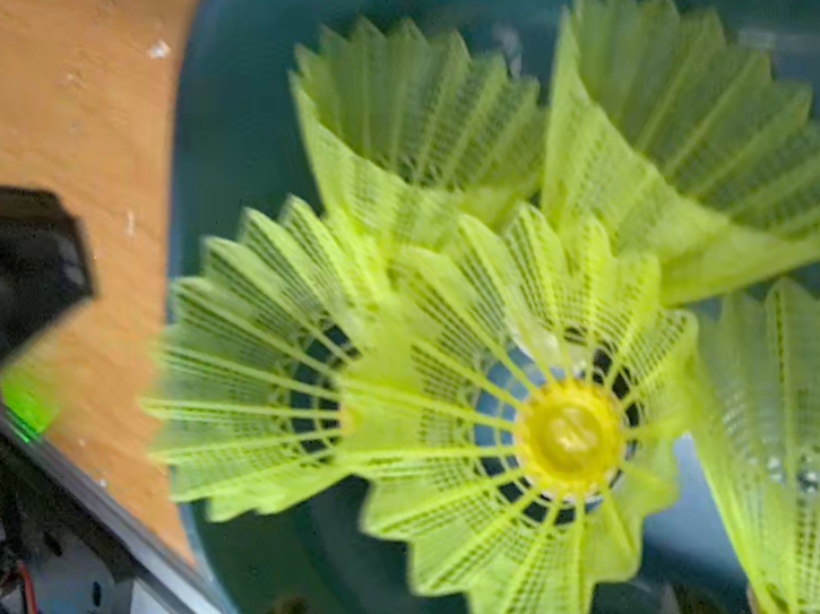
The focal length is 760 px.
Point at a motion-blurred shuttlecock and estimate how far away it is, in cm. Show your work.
Position in the image: (527, 389)
Edges: (440, 593), (607, 236)
Size in the image = √((607 − 440)² + (593 − 236)²) = 394 px
True size ≈ 7.1 cm
Distance = focal length × true size ÷ size in the image = 760 × 7.1 ÷ 394 = 13.7 cm
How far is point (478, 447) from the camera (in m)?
0.144
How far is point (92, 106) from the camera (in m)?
0.308
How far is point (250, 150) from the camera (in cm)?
18.1
